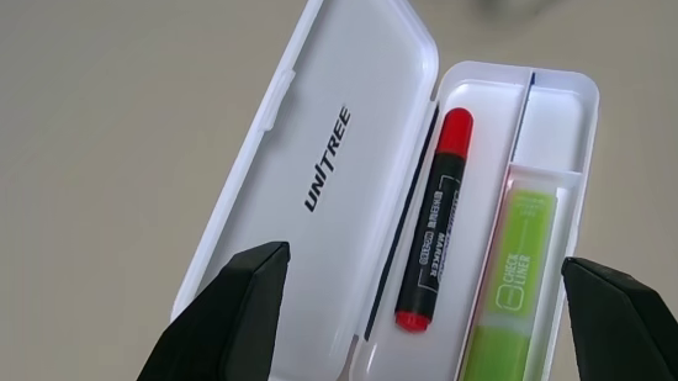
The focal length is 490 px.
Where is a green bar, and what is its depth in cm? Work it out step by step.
Pixel: (499, 339)
Opposite edges: (483, 294), (535, 304)
Span in pixels = √((535 − 483)² + (304 − 294)²) = 53 px
True span ≈ 2.4 cm
Depth = focal length × true span ÷ span in pixels = 490 × 2.4 ÷ 53 = 22.2 cm
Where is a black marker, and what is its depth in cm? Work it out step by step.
Pixel: (417, 296)
Opposite edges: (419, 215), (452, 223)
Span in pixels = √((452 − 419)² + (223 − 215)²) = 34 px
True span ≈ 1.7 cm
Depth = focal length × true span ÷ span in pixels = 490 × 1.7 ÷ 34 = 24.5 cm
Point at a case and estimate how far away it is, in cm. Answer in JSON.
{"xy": [329, 169], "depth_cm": 22.6}
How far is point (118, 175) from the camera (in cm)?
31.5
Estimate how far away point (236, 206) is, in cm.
18.5
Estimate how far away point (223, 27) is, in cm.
35.0
